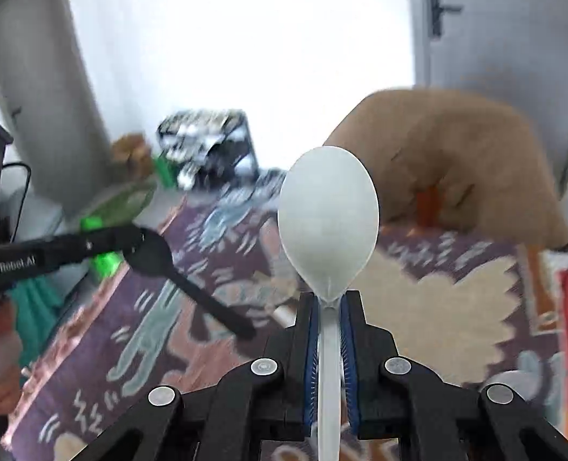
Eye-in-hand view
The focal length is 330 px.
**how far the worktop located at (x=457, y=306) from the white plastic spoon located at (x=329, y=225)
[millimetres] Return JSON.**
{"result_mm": 341}

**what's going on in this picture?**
a black gripper is holding a pale spoon upright over a table with a patterned cloth, while a dark spoon-like utensil is held out from the left.

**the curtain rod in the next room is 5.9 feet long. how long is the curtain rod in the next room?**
it's 5.9 feet long.

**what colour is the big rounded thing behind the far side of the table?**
it's brown.

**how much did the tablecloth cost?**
can't tell from the photo

